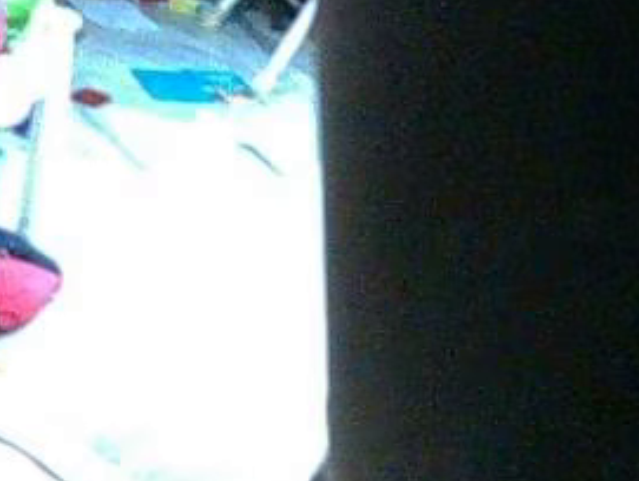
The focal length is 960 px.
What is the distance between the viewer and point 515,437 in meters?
0.062

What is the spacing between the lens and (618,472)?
60 millimetres

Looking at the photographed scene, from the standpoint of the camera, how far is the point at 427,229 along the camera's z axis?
61mm

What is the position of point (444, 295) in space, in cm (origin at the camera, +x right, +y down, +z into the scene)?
(0.8, 0.4, 6.2)

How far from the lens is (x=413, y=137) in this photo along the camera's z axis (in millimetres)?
60

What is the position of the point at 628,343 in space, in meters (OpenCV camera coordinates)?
(0.019, 0.006, 0.057)

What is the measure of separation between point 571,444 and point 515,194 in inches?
0.67

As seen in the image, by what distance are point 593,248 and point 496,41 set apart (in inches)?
0.53

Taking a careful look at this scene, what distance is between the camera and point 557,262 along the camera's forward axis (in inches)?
2.25

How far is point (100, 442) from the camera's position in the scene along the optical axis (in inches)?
50.31

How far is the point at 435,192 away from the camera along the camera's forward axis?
60 mm

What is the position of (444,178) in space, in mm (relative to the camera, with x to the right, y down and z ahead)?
(8, -4, 60)

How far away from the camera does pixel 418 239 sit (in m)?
0.062

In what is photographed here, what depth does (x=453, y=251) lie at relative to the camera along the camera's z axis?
2.39 inches
